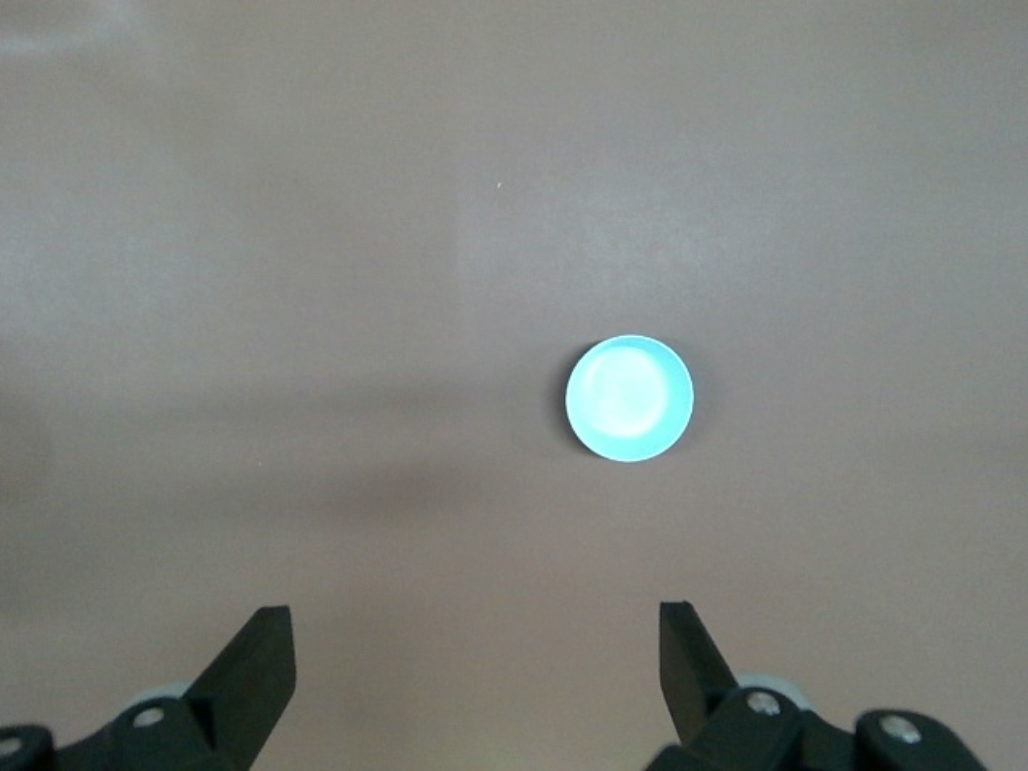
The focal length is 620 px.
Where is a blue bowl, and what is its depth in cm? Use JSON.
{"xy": [628, 399], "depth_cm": 62.4}
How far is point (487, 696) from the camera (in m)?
0.68
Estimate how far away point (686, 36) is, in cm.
58.3
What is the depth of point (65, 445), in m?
0.65
